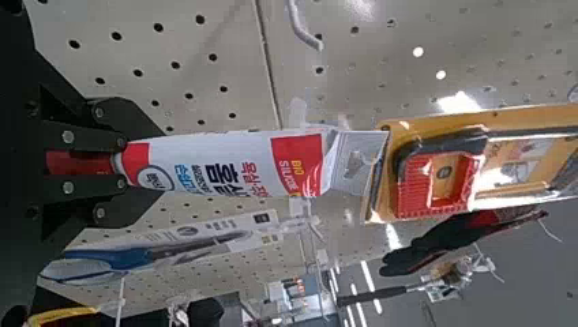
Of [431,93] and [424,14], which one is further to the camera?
[431,93]

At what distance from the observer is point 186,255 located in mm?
275

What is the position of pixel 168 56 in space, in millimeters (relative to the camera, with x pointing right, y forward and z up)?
(-90, 216, 81)

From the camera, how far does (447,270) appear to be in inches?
20.97

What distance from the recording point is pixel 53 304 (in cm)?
51.3

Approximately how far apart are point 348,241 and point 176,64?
409 millimetres

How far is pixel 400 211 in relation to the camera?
26.4cm

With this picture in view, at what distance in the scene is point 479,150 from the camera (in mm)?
226

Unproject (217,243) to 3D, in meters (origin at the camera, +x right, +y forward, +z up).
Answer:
(-0.065, 0.262, -0.068)

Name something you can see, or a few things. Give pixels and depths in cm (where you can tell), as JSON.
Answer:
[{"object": "red glue tube", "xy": [218, 161]}, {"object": "orange-backed package", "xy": [477, 164], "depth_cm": 23.8}]

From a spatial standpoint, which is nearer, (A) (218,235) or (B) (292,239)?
(A) (218,235)

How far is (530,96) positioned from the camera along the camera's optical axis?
319 millimetres

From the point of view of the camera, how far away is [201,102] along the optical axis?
25.1cm

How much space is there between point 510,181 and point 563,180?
0.178 ft

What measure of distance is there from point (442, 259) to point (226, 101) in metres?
0.458

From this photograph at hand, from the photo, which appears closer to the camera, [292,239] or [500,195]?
[500,195]

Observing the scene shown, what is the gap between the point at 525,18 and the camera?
0.245 meters

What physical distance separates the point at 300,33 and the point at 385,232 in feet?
1.302
